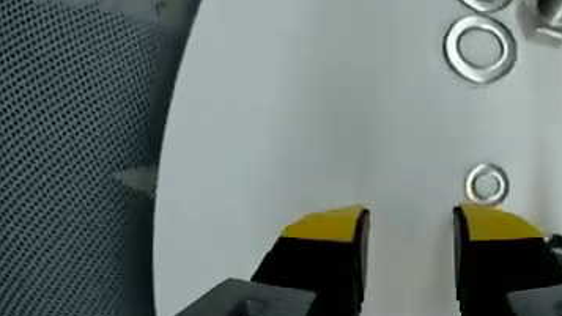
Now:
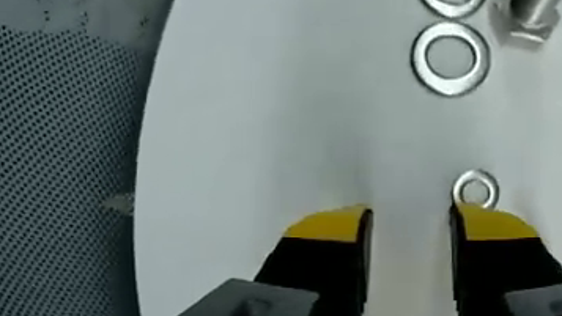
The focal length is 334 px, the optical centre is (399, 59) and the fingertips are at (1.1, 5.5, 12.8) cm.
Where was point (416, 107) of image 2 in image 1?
[444, 95]
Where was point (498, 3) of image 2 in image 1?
[526, 1]
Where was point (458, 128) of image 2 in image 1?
[483, 117]
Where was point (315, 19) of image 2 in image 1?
[351, 7]
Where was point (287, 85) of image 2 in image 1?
[319, 71]
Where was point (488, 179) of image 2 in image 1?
[499, 173]
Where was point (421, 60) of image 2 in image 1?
[452, 49]
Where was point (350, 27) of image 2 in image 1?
[385, 16]
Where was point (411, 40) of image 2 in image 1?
[444, 30]
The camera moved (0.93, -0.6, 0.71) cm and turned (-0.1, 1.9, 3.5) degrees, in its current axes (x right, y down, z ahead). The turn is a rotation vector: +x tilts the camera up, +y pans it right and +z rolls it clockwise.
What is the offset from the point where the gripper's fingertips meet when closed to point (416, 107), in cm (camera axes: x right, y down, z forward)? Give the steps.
Same point in image 1: (444, 95)
Lens distortion: small
With the camera's turn undone = (444, 95) rotated by (0.1, -1.9, -3.5) degrees = (435, 92)
Disparity in x = 435 - 416 = 19 px
Pixels from centre = 435 - 399 = 36 px
Depth = (focal length * move right - pixels from centre * move ahead) / disparity = (334 * 0.93 - 36 * 0.71) / 19 = (310.62 - 25.56) / 19 = 285.06 / 19 = 15.0 cm
Right of the camera = (x - centre x) * depth / focal length = (416 - 399) * 15.0 / 334 = 0.8 cm
Down from the camera = (y - centre y) * depth / focal length = (107 - 59) * 15.0 / 334 = 2.2 cm
Offset = (right, down, depth) - fingertips = (0.8, 2.2, 15.0) - (1.1, 5.5, 12.8) = (-0.3, -3.3, 2.2) cm
If I closed now, would that point be between the fingertips? no
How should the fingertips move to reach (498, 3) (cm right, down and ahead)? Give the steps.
Same point in image 1: (526, 1)
Lens distortion: too large to triangulate
Estimated depth ≈ 14.9 cm
Right of the camera ≈ 4.6 cm
Down from the camera ≈ -2.6 cm
Offset = (right, down, depth) - fingertips = (4.6, -2.6, 14.9) - (1.1, 5.5, 12.8) = (3.5, -8.1, 2.1) cm
If I closed now, would that point be between the fingertips? no
